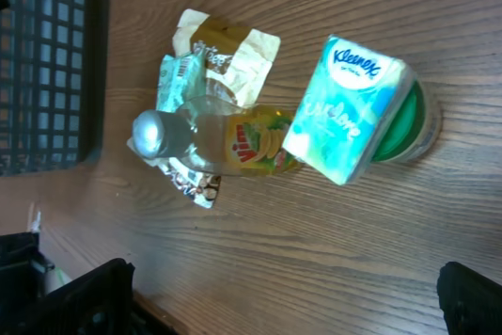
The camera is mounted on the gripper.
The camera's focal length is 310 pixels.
> Relative to the gripper, how far over to the left or right is the green-lidded jar? (Unit: inches) Roughly is fine. Number only. Use signs: + is right.
3
> Is the brown snack bag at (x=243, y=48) on the gripper's right or left side?
left
> how far in front of the tool tip is the brown snack bag, along the approach
(Unit: inches) Roughly is fine. Number only.
12
> In the gripper's camera frame: up or down to point at the brown snack bag?
up
